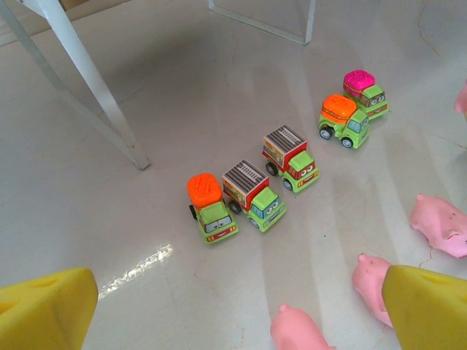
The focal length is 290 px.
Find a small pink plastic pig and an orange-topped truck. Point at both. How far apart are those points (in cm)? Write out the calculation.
Small pink plastic pig: pixel (435, 216), depth ~ 20.6 cm
Orange-topped truck: pixel (217, 225), depth ~ 22.2 cm
Gap across the image ~ 15.9 cm
Depth gap = 22.2 - 20.6 = 1.6 cm
Straight-line distance = sqrt(gap across the image**2 + depth gap**2) = sqrt(15.9**2 + 1.6**2) = 16.0 cm
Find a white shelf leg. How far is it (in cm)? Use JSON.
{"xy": [242, 18], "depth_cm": 45.8}
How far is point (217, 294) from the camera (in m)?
0.212
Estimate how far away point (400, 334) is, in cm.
8.5
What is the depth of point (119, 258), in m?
0.237
